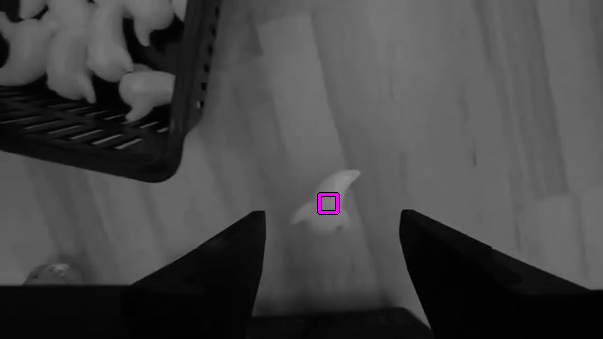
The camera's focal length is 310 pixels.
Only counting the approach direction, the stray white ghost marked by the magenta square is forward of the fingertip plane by 2.9 cm.
